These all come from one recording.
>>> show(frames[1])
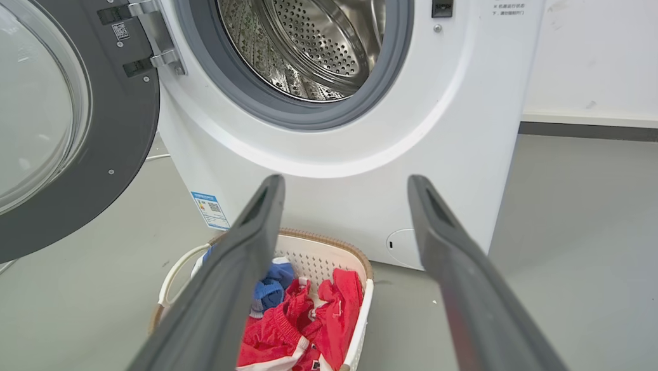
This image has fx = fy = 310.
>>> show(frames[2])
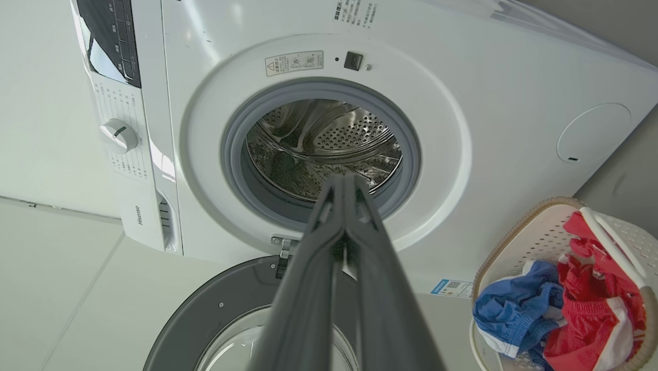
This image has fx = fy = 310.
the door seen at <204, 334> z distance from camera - 22.9 inches
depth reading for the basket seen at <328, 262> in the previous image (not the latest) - 22.2 inches
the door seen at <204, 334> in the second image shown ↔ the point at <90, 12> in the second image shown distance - 20.9 inches
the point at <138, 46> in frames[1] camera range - 17.8 inches
